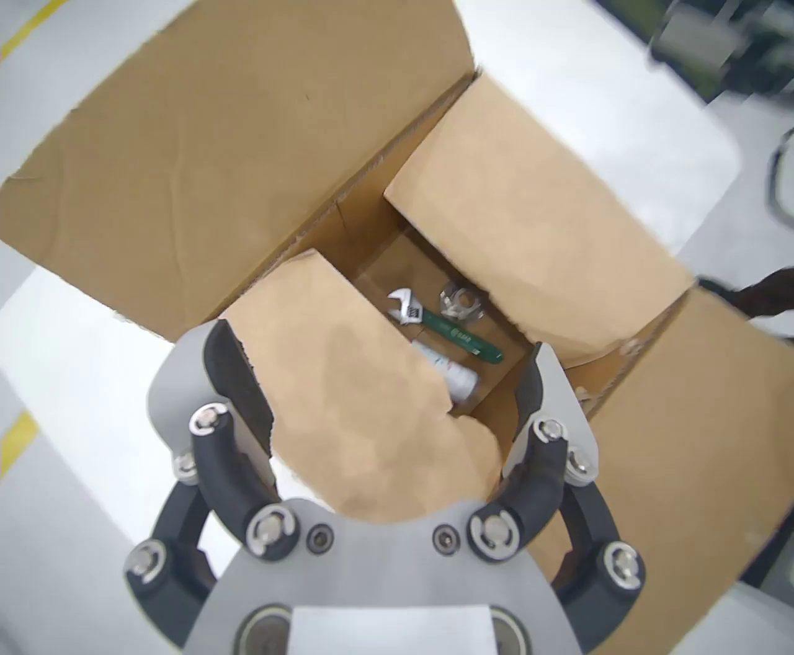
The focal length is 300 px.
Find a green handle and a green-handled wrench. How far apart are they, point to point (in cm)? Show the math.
Green handle: at (469, 342), depth ≈ 33.0 cm
Green-handled wrench: at (412, 312), depth ≈ 33.8 cm
Gap across the image ≈ 7.2 cm
Depth gap = 33.8 - 33.0 = 0.8 cm
Distance = √(gap across the image² + depth gap²) = √(7.2² + 0.8²) = 7.2 cm
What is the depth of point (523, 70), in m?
0.389
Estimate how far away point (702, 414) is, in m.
0.182
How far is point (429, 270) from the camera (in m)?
0.354
